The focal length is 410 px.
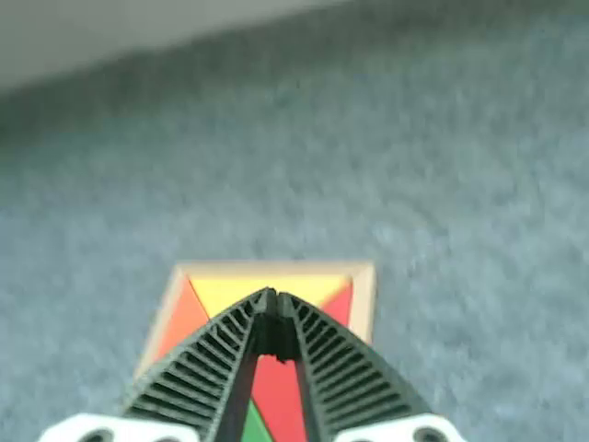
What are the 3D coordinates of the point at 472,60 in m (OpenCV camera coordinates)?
(0.114, -0.110, 0.286)

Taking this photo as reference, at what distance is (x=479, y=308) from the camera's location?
0.590 feet

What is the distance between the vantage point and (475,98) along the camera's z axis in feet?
0.857

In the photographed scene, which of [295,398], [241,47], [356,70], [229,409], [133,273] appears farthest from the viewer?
[241,47]

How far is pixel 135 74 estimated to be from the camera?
1.414 feet

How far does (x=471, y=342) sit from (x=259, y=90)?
0.834 feet

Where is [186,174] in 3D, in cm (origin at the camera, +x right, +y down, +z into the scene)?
(-8.7, -3.4, 30.1)

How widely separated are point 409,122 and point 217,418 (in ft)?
0.747

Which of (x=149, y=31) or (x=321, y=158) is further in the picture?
(x=149, y=31)

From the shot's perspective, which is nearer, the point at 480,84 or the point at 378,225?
the point at 378,225

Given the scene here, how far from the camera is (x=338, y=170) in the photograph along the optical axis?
0.845 feet

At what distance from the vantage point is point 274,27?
1.332ft

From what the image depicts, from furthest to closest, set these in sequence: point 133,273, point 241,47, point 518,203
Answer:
point 241,47
point 133,273
point 518,203

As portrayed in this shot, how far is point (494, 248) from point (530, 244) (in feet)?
0.050

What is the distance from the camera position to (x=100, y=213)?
30.2 cm

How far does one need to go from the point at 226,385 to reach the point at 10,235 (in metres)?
0.315

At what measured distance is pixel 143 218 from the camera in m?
0.284

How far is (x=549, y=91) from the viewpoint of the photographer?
9.70 inches

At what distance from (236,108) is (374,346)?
9.00 inches

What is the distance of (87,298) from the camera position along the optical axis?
0.834 feet

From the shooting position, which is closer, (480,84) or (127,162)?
(480,84)

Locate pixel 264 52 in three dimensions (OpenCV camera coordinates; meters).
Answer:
(-0.038, -0.155, 0.381)

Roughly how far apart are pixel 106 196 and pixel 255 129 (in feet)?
0.402
